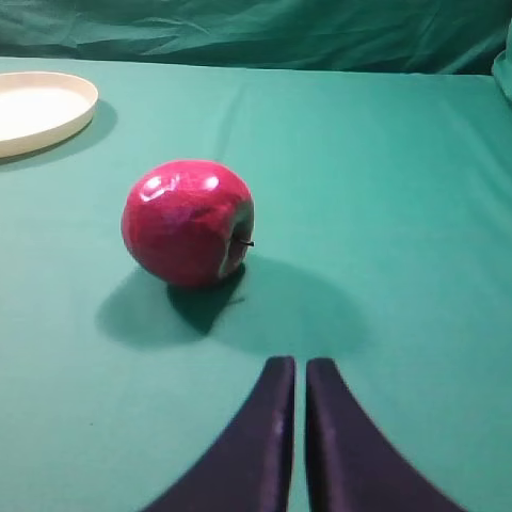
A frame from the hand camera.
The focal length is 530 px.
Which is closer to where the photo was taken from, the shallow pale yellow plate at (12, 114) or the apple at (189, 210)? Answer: apple
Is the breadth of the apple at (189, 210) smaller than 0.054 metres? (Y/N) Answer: N.
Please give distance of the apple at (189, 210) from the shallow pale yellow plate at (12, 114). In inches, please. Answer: 15
